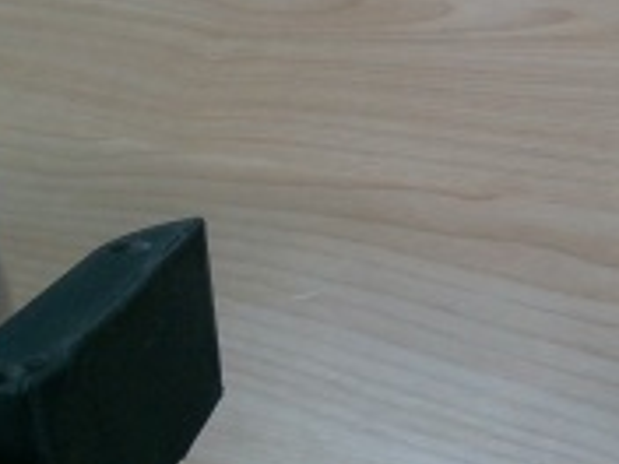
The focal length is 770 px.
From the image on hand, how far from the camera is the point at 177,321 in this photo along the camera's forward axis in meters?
0.09

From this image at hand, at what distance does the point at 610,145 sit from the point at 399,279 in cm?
8.0

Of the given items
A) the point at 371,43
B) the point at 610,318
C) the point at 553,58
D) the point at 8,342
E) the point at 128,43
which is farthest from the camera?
the point at 128,43

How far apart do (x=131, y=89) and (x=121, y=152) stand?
3.7 cm

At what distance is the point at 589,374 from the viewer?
0.19 meters

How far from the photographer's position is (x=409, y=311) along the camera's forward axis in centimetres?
21.7

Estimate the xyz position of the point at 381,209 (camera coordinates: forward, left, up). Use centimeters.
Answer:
(24.6, -2.4, 0.7)

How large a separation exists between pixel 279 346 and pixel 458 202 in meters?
0.07

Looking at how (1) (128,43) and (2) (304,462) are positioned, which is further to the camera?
(1) (128,43)

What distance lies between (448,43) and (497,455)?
0.16 meters

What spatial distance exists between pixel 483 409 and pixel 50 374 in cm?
14.2

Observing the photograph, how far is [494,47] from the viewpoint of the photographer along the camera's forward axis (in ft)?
0.91

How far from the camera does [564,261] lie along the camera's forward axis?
0.21 m

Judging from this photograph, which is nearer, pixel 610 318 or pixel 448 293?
pixel 610 318

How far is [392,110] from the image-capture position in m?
0.27

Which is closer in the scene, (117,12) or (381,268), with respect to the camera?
(381,268)

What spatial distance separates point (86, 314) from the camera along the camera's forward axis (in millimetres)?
79

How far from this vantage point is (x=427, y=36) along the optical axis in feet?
0.97

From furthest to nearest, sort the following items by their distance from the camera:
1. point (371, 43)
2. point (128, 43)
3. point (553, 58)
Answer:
point (128, 43), point (371, 43), point (553, 58)

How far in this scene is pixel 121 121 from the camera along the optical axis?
31.8 centimetres

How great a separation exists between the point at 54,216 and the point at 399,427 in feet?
0.52

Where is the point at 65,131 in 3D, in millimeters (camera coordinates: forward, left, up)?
(326, 93, 40)

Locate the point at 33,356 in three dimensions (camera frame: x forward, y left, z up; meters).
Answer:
(0.072, 0.023, -0.011)
